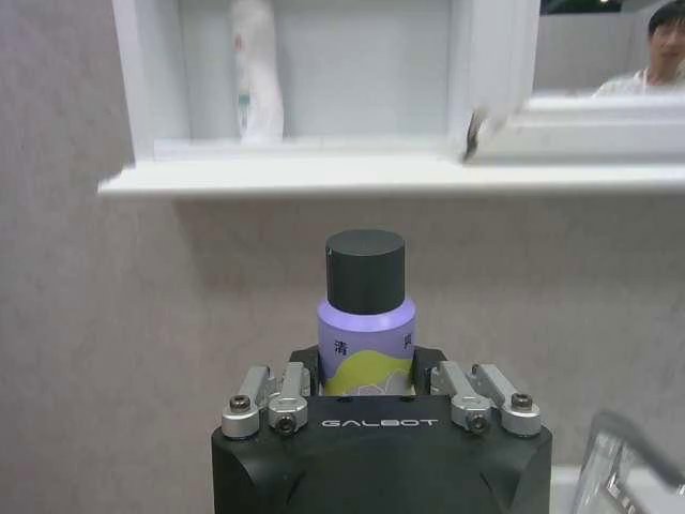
1. For my depth test, please say which of the surface at [340, 161] and the bottle at [365, 317] is the farther object.
The surface at [340, 161].
2. How far apart, point to point, are the surface at [43, 463] and the bottle at [365, 317]?
0.615 m.
3. is the surface at [349, 166] behind the surface at [179, 65] depth-wise
Nope.
4. Is the surface at [43, 463] out past 1 m from the camera?
Nope.
